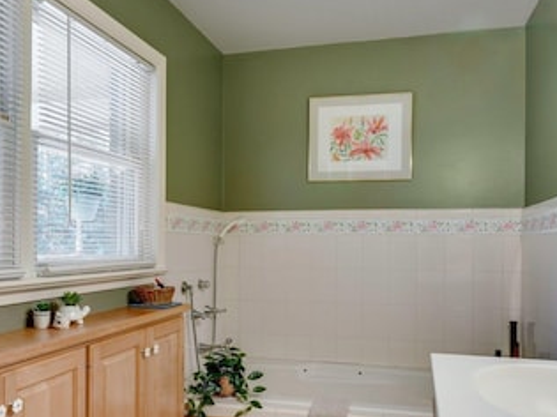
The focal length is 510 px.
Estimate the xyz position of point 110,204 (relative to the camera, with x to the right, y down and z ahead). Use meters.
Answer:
(-0.74, -0.02, 2.25)

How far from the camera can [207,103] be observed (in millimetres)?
3397

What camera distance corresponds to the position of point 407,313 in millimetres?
3259

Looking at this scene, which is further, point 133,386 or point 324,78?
point 324,78

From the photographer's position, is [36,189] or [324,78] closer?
[36,189]

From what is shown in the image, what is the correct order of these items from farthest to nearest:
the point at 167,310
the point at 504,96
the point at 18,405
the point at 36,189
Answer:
the point at 504,96 > the point at 167,310 > the point at 36,189 > the point at 18,405

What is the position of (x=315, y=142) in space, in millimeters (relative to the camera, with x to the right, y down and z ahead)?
(243, -434, 3485)

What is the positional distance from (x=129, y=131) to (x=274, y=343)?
1.76 metres

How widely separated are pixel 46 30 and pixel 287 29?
1.71 m

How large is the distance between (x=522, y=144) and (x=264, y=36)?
1732 mm

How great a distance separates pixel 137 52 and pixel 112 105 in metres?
0.32

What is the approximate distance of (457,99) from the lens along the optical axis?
3293 mm

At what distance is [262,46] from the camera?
3.55 meters

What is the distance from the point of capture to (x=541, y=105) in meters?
2.81

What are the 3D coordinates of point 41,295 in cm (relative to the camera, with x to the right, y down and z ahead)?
(-83, 31, 177)

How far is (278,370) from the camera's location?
3.34 meters

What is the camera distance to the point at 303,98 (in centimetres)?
353

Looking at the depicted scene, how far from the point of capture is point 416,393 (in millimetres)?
3107

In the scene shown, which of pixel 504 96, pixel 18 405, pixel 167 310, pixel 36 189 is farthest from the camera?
pixel 504 96

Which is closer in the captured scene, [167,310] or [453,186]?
[167,310]

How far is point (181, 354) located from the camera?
2.34 metres

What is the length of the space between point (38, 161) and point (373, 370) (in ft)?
7.73

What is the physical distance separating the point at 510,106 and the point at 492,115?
0.11 metres
